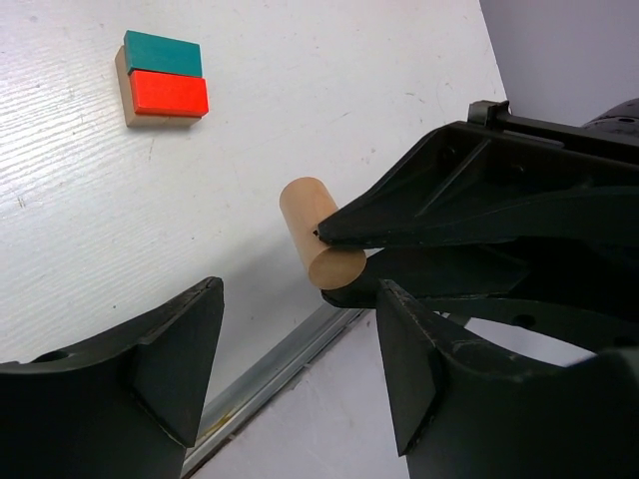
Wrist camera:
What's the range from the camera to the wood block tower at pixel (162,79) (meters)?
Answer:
0.270 m.
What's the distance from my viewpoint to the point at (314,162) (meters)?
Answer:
0.393 m.
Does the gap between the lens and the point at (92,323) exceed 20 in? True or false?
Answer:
False.
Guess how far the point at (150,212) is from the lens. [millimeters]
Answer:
299 mm.
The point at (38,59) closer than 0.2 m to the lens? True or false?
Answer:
False.
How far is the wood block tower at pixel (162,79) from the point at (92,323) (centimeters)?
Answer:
17.8 cm.
